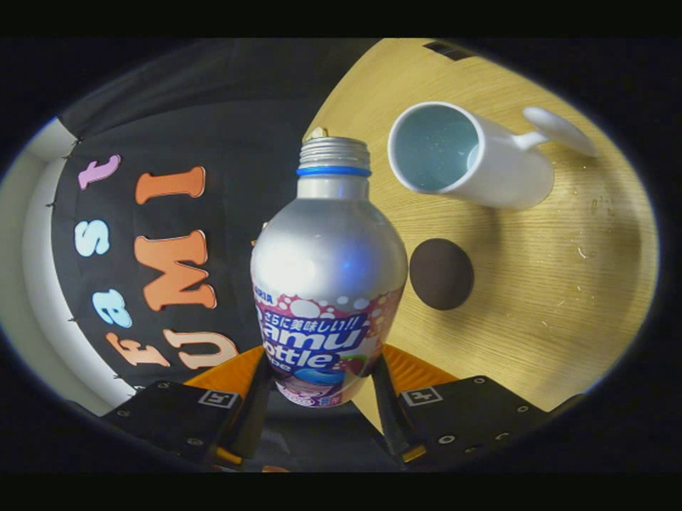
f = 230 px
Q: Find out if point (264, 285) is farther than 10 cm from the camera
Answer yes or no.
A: No.
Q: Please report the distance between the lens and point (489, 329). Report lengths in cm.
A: About 20 cm.
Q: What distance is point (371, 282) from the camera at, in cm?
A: About 8 cm.
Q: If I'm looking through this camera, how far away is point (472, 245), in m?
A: About 0.21 m.
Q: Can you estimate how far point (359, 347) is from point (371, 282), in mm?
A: About 37 mm.
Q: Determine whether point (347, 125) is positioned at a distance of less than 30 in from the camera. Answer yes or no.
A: Yes.
